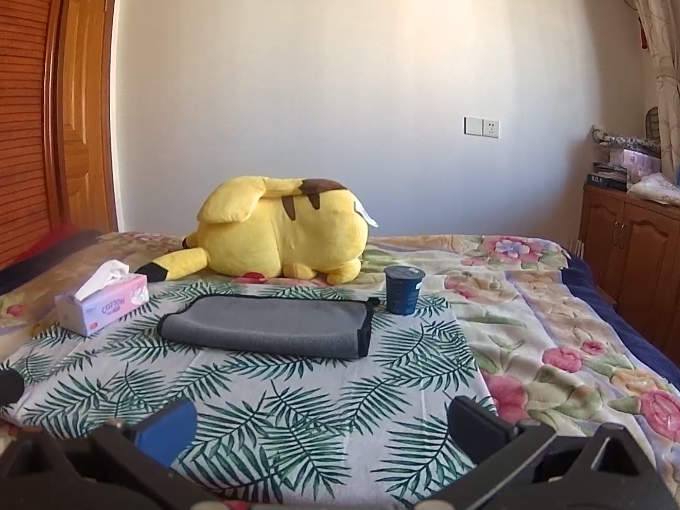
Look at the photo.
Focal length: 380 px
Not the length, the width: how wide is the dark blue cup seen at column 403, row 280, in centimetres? 5.1
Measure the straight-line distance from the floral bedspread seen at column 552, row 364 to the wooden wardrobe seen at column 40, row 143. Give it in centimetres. 126.4
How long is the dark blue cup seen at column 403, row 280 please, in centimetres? 7.7
